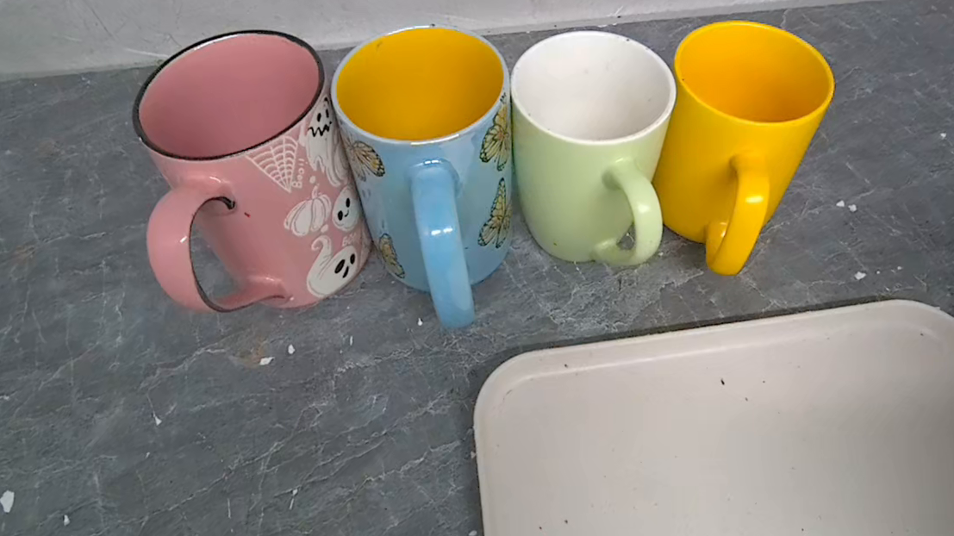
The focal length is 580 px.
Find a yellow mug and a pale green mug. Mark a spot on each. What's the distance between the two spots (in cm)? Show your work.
Yellow mug: at (756, 79), depth: about 33.7 cm
Pale green mug: at (595, 90), depth: about 32.7 cm
Offset across the image: about 9.5 cm
Depth offset = 33.7 - 32.7 = 1.0 cm
Total distance = sqrt(offset across the image^2 + depth offset^2) = sqrt(9.5^2 + 1.0^2) = 9.6 cm
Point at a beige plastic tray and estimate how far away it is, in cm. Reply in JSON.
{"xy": [836, 442], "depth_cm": 28.7}
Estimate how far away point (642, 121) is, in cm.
31.4
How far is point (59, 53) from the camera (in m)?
0.495
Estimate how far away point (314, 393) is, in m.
0.311
